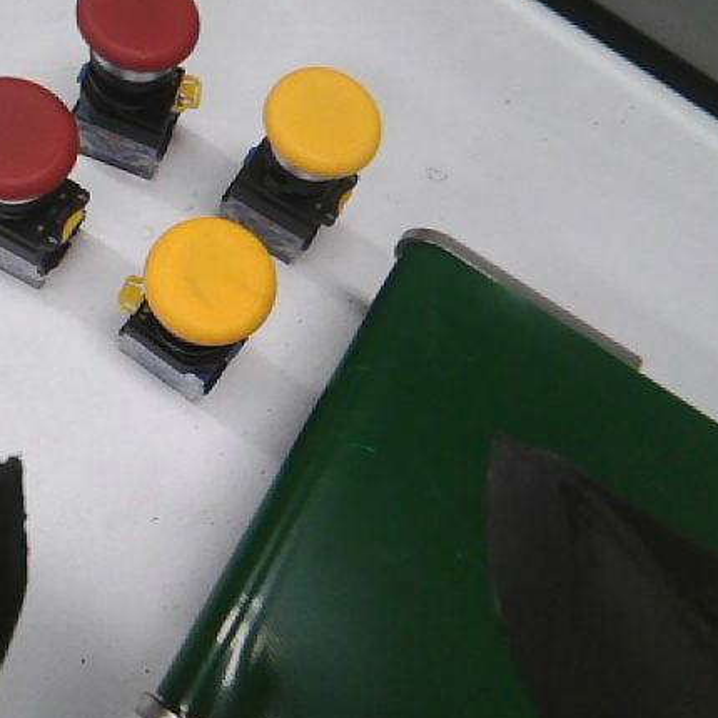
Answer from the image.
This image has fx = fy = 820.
What's the minimum gripper opening that fits around the yellow button at (211, 271)? Use inches.
Answer:
1.4 inches
Depth reading at the red-capped button at (7, 132)? Use inches.
Answer:
9.0 inches
The yellow button at (211, 271) is how far from the camera? Use inches.
Answer:
9.1 inches
How much distance lies between the yellow button at (211, 271) and the red-capped button at (7, 132), point to point? Use inches.
Answer:
2.7 inches
